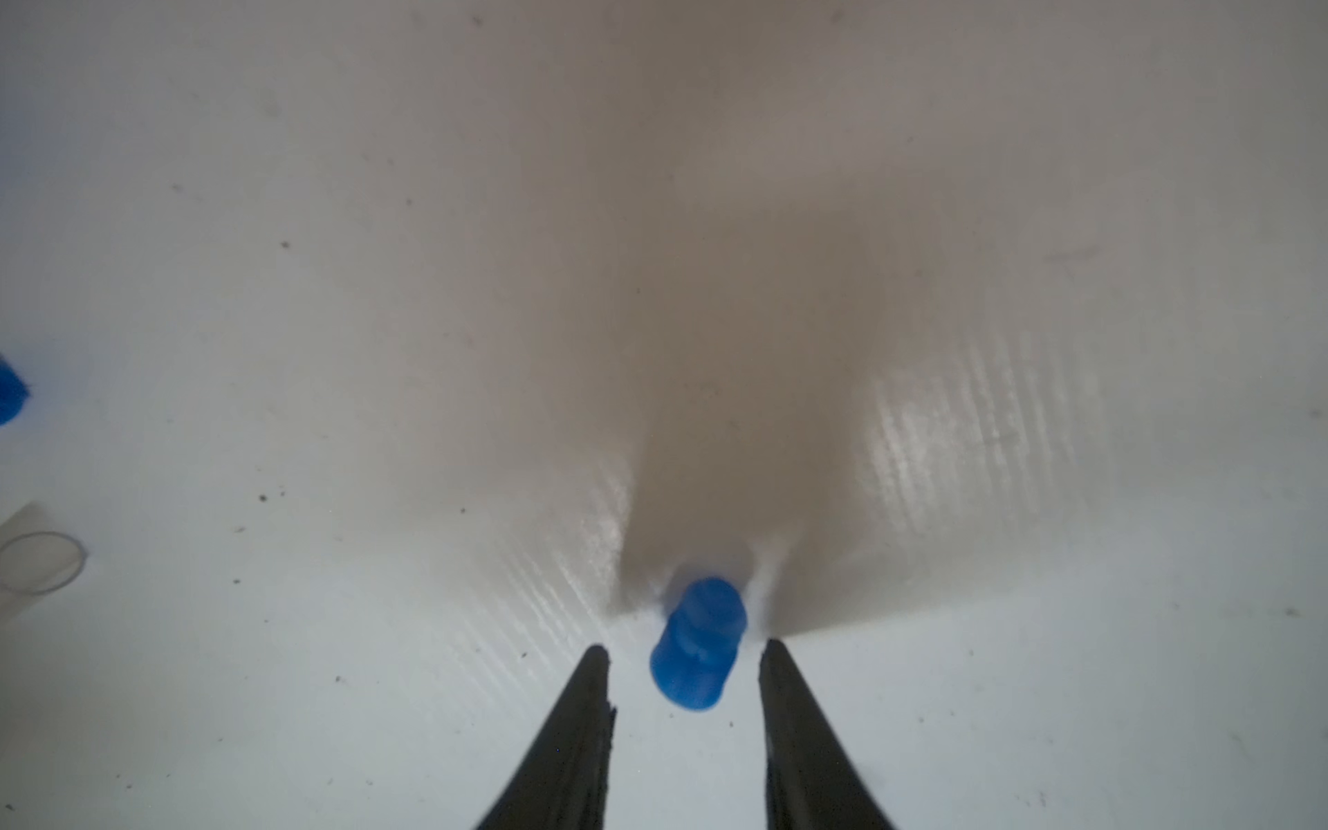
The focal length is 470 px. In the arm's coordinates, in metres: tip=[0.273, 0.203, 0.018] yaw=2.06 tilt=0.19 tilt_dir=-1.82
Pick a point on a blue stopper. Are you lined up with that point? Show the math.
Blue stopper: at (702, 631)
Where the gripper would land: (677, 672)
Offset right in the picture ≈ 0.005 m
Offset up in the picture ≈ 0.009 m
Picture right, in the arm's axes = (cos(yaw), sin(yaw)) = (cos(2.06), sin(2.06)) = (-0.470, 0.883)
Picture up, in the arm's axes = (-sin(yaw), cos(yaw)) = (-0.883, -0.470)
Move = offset right × picture right + offset up × picture up = 0.005 × (-0.470, 0.883) + 0.009 × (-0.883, -0.470) = (-0.010, 0.000) m
Goal = tip + move = (0.273, 0.203) + (-0.010, 0.000) = (0.263, 0.203) m
Distance to move = √((-0.010)² + 0.000²) = 0.010 m
Lined up (within 0.02 m)? 0.010 < 0.02, so yes
